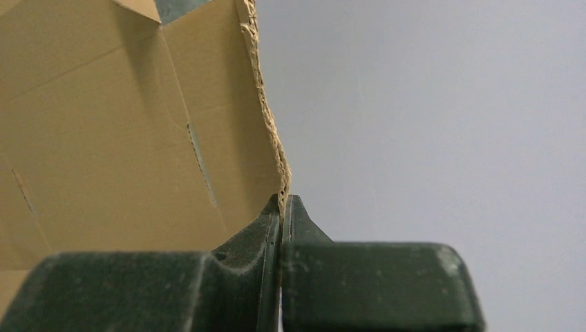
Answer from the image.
<question>What's nearer the camera in this picture, the spot at 355,85 or the spot at 542,16?
a. the spot at 542,16
b. the spot at 355,85</question>
<answer>a</answer>
<question>camera to the spot at 404,164 distance pls
a. 117.1 cm
b. 55.6 cm</question>
<answer>b</answer>
<question>I need the actual distance from the spot at 355,85 to the spot at 399,214, not the on-screen one.
a. 55.9 cm
b. 118.2 cm
c. 26.5 cm
d. 12.5 cm</question>
<answer>c</answer>
<question>How far does the spot at 542,16 sit from the spot at 530,196?
a. 7.1 cm
b. 26.6 cm
c. 13.8 cm</question>
<answer>b</answer>
<question>distance from camera to the spot at 457,194?
a. 52.1 cm
b. 77.8 cm
c. 116.2 cm</question>
<answer>a</answer>
<question>How far from the camera would you say the spot at 399,214 is?
a. 118.8 cm
b. 494.4 cm
c. 242.4 cm
d. 58.3 cm</question>
<answer>d</answer>
